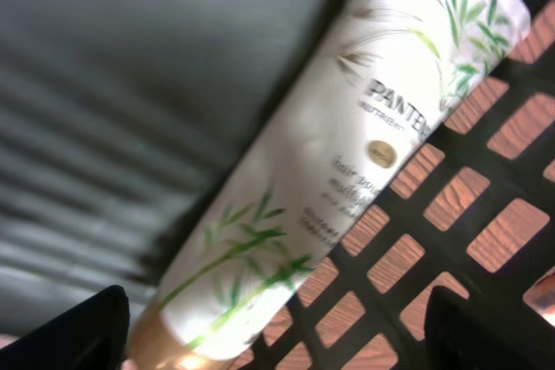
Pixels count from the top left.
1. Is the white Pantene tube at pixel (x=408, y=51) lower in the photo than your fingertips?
no
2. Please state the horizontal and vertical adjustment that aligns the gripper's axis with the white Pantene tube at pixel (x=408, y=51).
right 4.6 centimeters, up 6.4 centimeters
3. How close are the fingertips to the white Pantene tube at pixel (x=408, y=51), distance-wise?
approx. 9.2 centimeters
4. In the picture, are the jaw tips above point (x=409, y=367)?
yes
